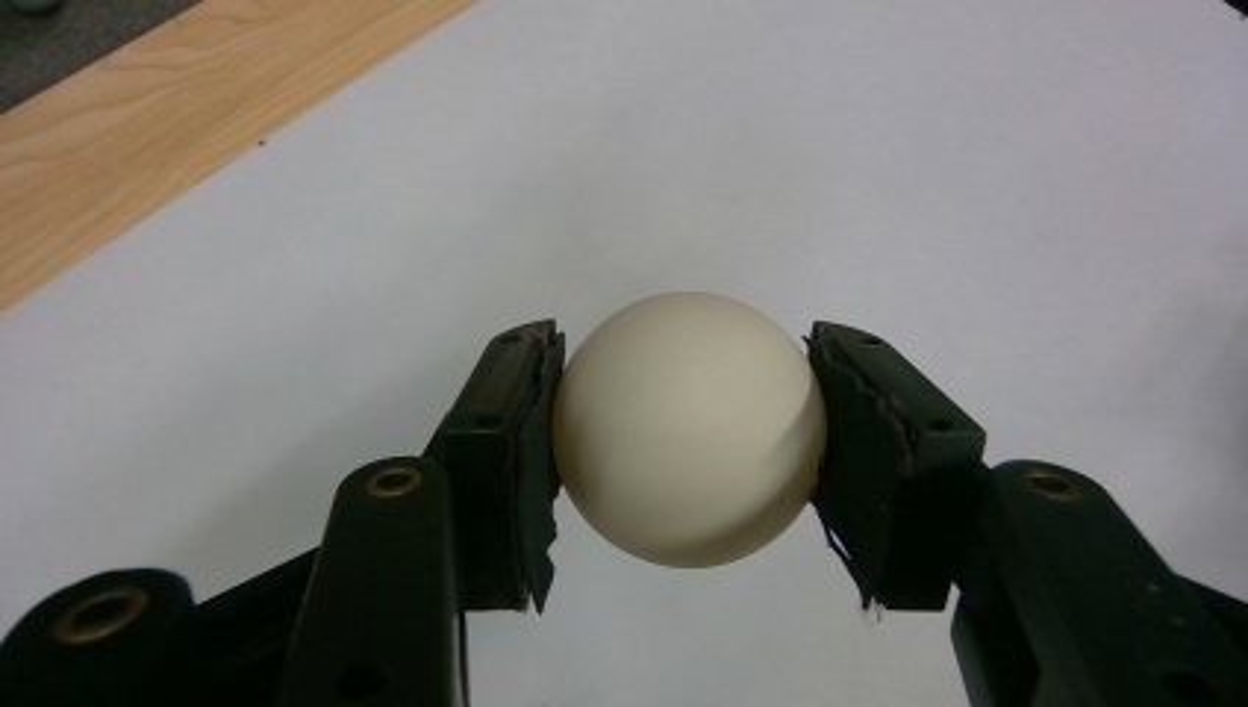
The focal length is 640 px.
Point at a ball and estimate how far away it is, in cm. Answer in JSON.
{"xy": [687, 419], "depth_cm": 7.5}
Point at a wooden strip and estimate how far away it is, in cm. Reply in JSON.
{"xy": [119, 139], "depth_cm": 27.5}
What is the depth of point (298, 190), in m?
0.252
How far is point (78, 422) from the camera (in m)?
0.219
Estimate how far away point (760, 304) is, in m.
0.255
